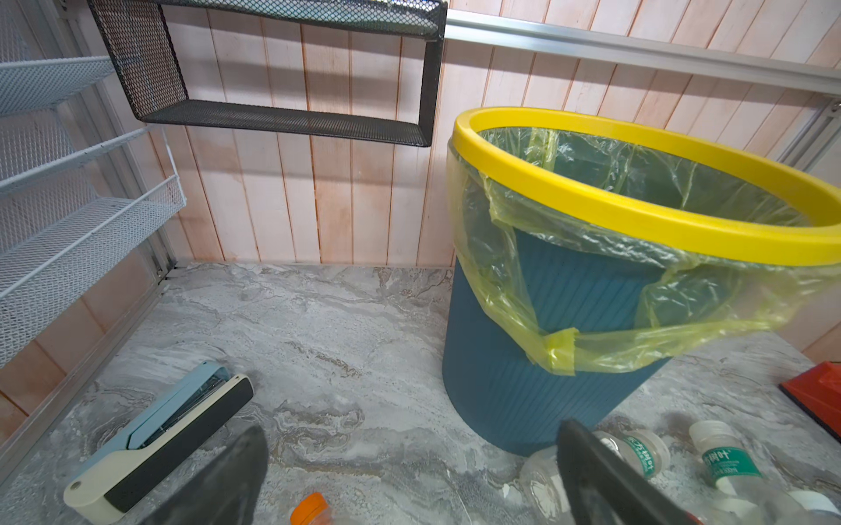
TCP centering move for the orange cap:
left by 8.2 centimeters / down by 19.5 centimeters
the bin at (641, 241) lateral position vs fingertips:
right by 11.5 centimeters
end effector to the bin axial:
7.3 centimeters
depth to the orange cap:
25.4 centimeters
